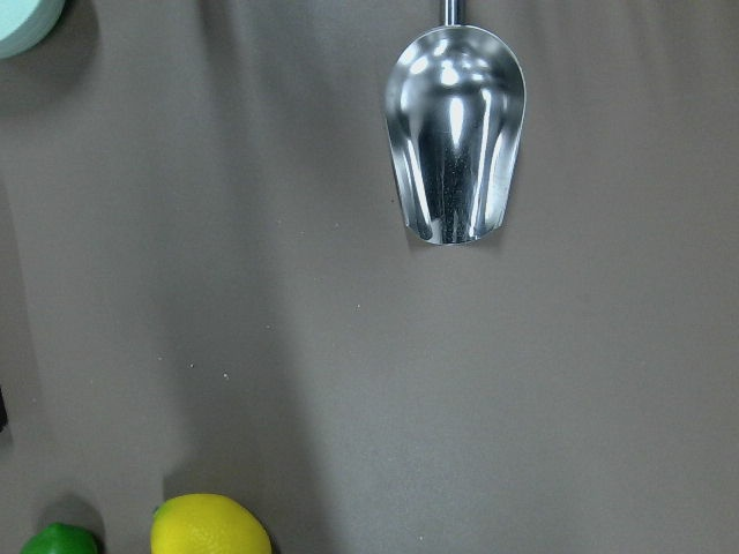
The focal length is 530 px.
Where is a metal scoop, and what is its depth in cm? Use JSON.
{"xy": [455, 92], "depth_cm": 37.0}
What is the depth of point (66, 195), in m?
0.41
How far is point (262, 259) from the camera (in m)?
0.41
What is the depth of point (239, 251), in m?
0.41
